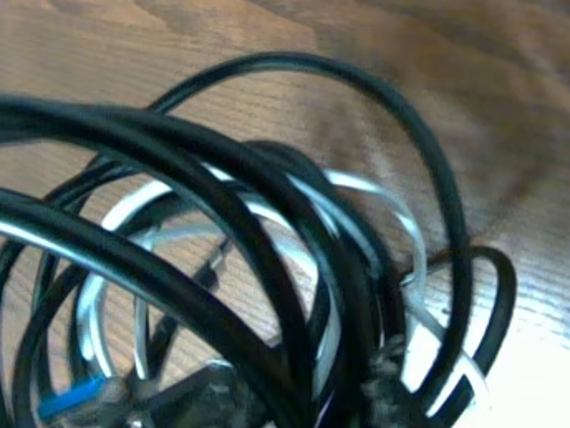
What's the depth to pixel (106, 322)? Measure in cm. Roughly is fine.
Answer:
29
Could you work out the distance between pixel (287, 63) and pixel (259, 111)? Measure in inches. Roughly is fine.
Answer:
1
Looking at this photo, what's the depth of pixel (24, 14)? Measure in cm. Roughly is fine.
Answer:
31
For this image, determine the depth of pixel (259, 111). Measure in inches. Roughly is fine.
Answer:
9
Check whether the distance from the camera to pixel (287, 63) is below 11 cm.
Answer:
no
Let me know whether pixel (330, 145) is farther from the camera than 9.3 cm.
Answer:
yes
